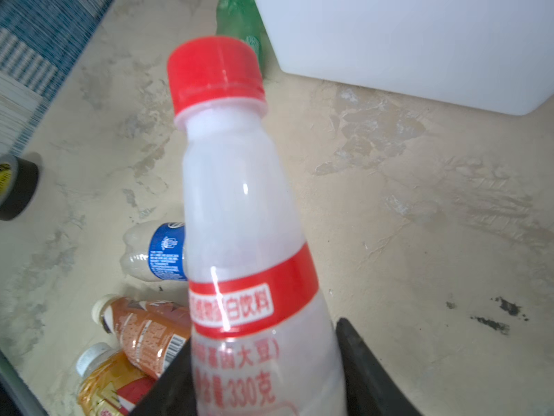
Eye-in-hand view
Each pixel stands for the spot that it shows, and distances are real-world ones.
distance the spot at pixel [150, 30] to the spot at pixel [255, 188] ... 527 mm
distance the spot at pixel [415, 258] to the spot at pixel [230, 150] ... 208 mm
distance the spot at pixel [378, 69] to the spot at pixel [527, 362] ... 255 mm
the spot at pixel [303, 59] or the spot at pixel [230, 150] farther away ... the spot at pixel [303, 59]
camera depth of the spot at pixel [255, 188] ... 63 mm
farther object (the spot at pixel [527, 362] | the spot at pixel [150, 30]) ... the spot at pixel [150, 30]
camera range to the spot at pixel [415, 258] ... 211 mm
